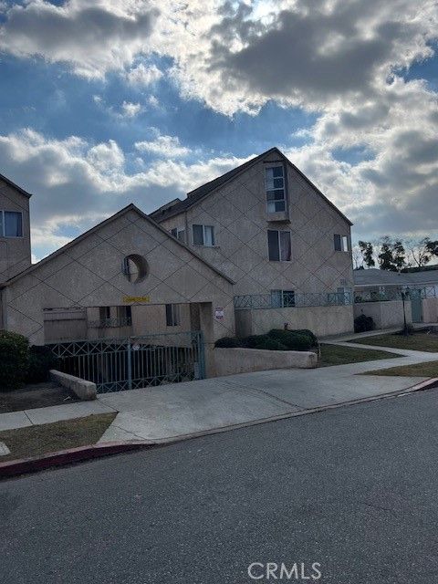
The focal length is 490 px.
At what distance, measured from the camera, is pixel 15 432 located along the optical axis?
8.12 meters

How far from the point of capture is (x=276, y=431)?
808 cm

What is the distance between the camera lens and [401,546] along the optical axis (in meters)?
3.90

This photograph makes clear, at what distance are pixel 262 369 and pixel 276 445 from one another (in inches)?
362

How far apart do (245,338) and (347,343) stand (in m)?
5.53

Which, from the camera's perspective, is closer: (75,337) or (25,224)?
(25,224)

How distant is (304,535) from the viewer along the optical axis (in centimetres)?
414

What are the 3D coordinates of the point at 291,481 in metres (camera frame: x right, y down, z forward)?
(0.81, 2.11, 5.50)

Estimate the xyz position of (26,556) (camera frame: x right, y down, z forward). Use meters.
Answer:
(-1.59, 2.18, 4.08)

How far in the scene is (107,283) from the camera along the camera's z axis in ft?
52.4

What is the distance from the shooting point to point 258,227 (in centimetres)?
2638

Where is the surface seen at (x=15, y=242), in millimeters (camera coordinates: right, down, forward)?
(-8439, -2067, 20547)

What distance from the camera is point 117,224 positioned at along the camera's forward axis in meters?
16.4

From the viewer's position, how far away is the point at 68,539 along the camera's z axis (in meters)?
4.34

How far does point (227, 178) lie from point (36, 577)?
944 inches

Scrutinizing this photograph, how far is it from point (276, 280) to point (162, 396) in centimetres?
1642

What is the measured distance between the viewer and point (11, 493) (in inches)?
228

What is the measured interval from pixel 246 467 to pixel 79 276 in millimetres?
10789

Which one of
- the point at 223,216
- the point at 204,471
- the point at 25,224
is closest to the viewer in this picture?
the point at 204,471

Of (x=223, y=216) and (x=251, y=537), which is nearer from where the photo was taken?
(x=251, y=537)

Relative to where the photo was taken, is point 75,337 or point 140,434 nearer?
point 140,434

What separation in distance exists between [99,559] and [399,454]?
4.02m

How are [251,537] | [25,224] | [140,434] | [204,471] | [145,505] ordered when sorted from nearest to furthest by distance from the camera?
1. [251,537]
2. [145,505]
3. [204,471]
4. [140,434]
5. [25,224]
